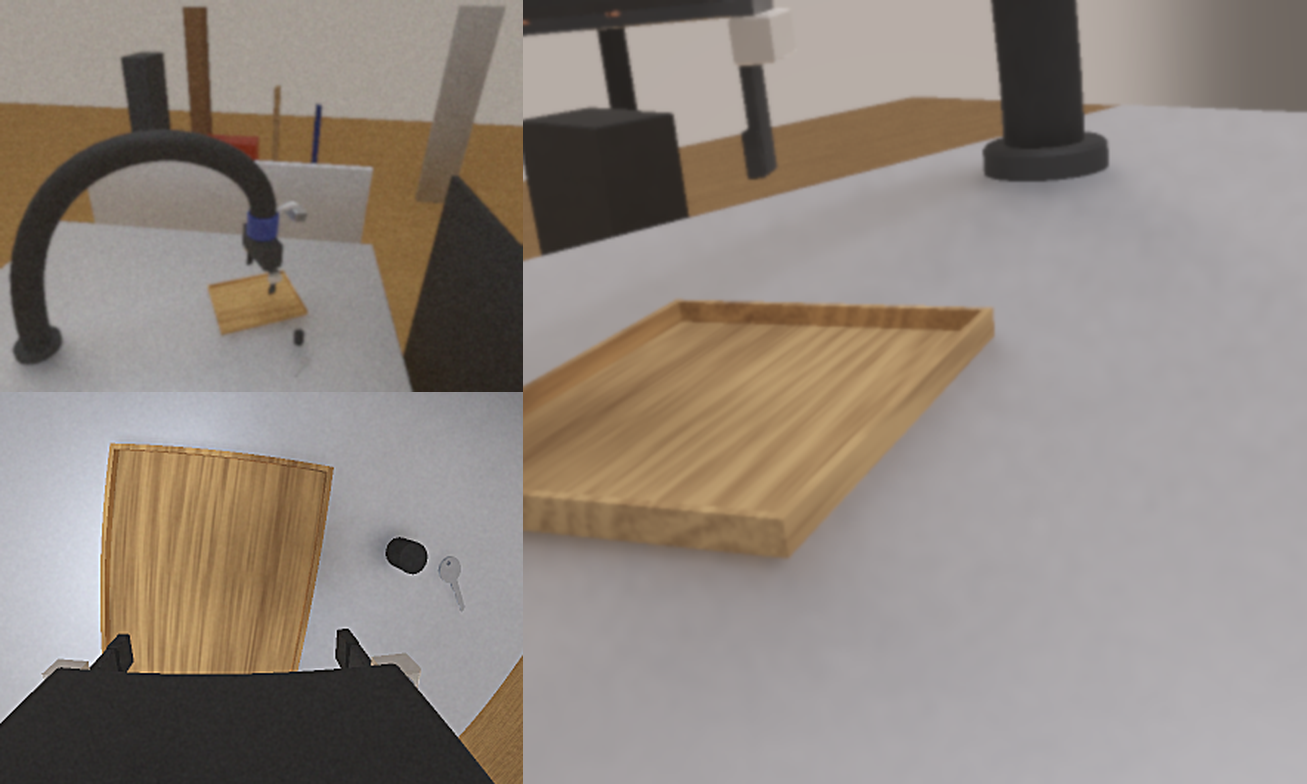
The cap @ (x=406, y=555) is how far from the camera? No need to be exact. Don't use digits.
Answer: Two hundred eighteen millimetres
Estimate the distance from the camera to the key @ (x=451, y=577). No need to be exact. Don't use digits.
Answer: Two hundred forty-nine millimetres
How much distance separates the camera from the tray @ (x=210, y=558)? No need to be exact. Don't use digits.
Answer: Two hundred thirty-nine millimetres
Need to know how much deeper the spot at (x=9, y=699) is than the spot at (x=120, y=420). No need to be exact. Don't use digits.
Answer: Sixty-eight millimetres
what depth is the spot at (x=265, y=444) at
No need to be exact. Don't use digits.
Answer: Two hundred twenty-one millimetres
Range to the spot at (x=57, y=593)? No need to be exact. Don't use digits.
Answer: Two hundred forty-seven millimetres
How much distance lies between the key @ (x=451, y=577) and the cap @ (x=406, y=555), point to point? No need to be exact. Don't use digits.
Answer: Sixty-eight millimetres
